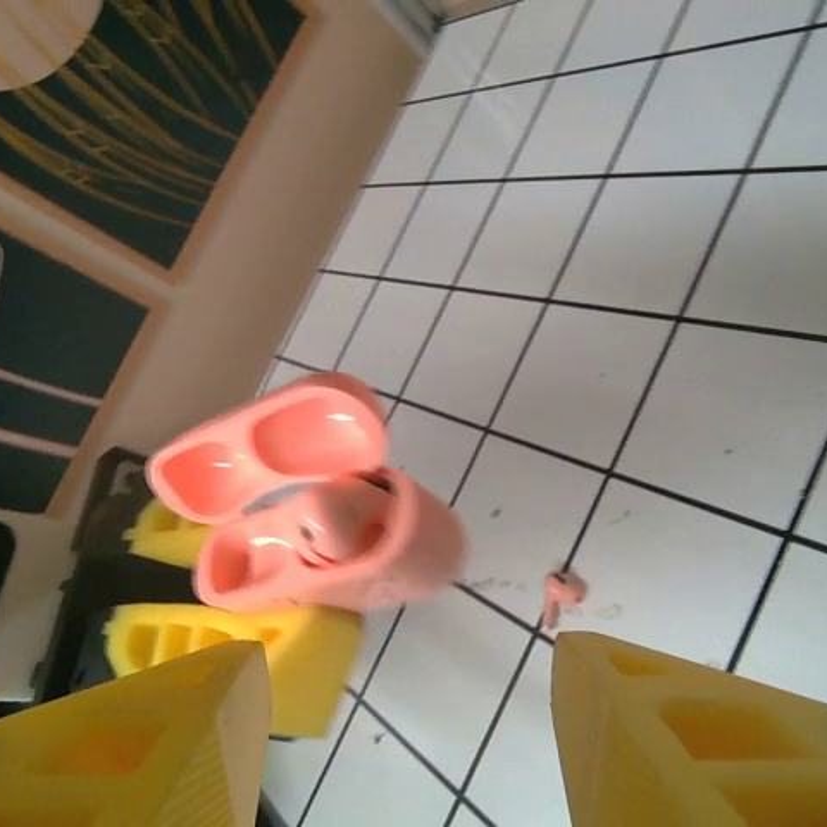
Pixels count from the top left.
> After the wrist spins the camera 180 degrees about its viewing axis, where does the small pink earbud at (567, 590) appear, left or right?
Left.
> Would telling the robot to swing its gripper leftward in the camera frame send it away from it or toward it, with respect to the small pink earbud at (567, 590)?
Away from it.
